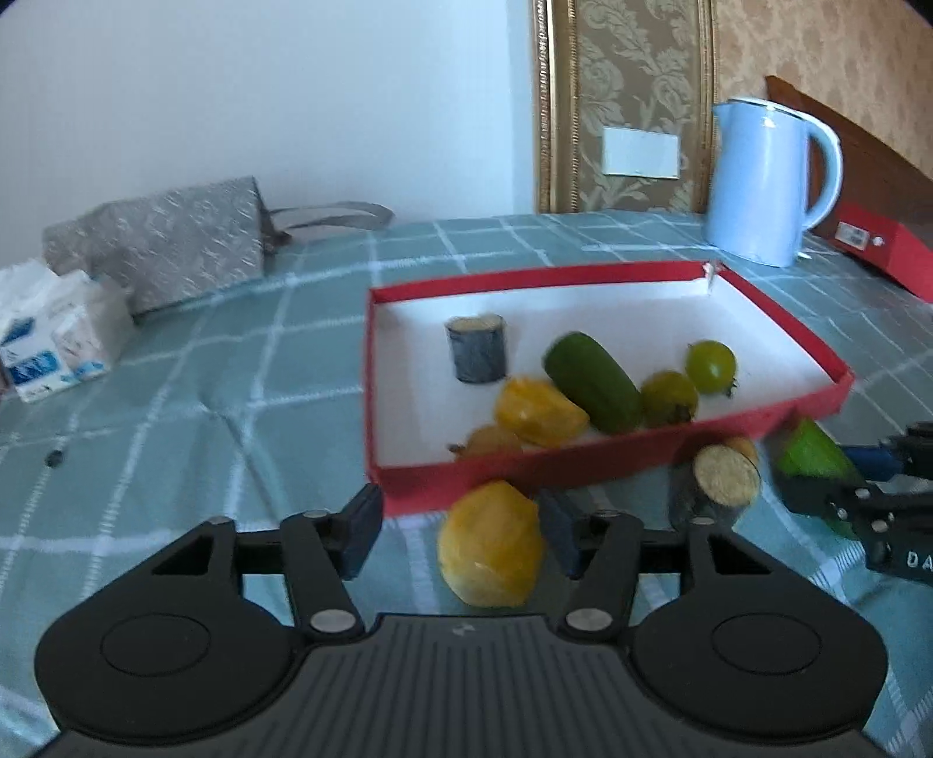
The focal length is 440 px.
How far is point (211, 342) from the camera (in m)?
0.332
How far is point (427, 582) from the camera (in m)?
0.164
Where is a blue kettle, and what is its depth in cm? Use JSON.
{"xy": [770, 181], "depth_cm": 42.8}
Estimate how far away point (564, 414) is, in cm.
20.8
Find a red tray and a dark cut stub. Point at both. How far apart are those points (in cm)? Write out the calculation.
Red tray: pixel (613, 467), depth ≈ 18.9 cm
Dark cut stub: pixel (476, 350), depth ≈ 25.2 cm
Offset across the image ≈ 8.4 cm
Depth offset = 25.2 − 18.9 = 6.3 cm
Straight-line distance = √(offset across the image² + depth offset²) = √(8.4² + 6.3²) = 10.5 cm
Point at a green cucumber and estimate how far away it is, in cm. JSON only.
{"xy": [814, 458], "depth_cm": 15.7}
